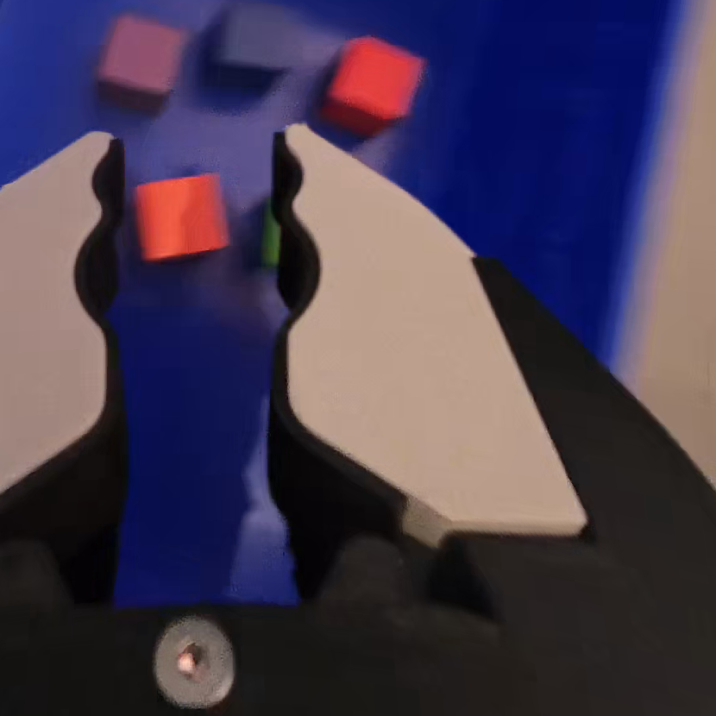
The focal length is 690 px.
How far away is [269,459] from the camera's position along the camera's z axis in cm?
8.2

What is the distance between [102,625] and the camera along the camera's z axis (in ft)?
0.185

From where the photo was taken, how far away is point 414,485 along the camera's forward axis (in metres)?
0.075

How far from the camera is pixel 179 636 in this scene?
58 mm

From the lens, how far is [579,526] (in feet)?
0.246

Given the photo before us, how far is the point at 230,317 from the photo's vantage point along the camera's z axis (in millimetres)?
252

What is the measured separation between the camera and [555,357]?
9.0 centimetres
